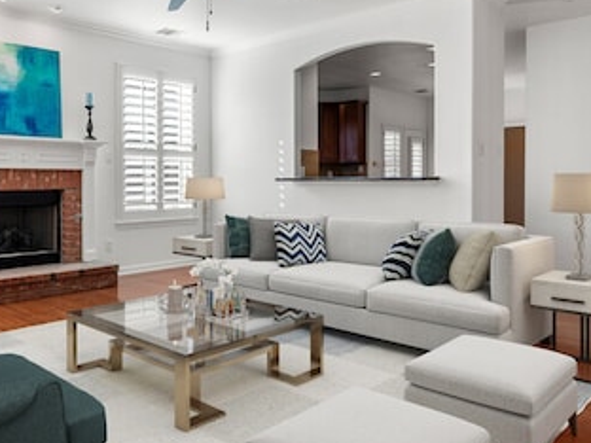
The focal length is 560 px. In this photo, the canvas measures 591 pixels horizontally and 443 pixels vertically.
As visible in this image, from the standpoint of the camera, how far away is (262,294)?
4.76 m

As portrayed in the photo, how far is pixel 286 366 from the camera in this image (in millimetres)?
3673

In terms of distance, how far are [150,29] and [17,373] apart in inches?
208

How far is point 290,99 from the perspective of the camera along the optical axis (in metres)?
7.10

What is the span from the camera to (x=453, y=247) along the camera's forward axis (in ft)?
14.0

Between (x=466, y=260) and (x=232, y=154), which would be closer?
(x=466, y=260)

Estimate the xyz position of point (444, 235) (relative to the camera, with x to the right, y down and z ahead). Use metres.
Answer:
(1.00, 0.09, 4.25)

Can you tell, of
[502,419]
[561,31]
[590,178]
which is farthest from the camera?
[561,31]

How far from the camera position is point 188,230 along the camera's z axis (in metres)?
7.58

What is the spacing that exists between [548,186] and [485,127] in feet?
5.54

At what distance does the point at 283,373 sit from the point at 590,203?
224 centimetres

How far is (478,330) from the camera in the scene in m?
3.74

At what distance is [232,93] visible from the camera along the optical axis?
25.2ft

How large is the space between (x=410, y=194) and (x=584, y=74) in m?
2.51

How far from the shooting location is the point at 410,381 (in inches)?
109

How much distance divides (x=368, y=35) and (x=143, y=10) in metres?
2.47

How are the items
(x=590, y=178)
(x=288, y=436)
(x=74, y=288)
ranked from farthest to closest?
(x=74, y=288)
(x=590, y=178)
(x=288, y=436)

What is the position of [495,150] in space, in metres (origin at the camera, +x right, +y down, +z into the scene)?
(1.95, -0.74, 6.19)

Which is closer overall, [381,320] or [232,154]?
[381,320]

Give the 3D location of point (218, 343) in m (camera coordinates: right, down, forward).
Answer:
(-0.41, 0.63, 2.92)

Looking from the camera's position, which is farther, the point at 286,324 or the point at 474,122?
the point at 474,122

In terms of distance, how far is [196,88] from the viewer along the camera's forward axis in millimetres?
7597

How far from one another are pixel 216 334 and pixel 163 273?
13.1ft
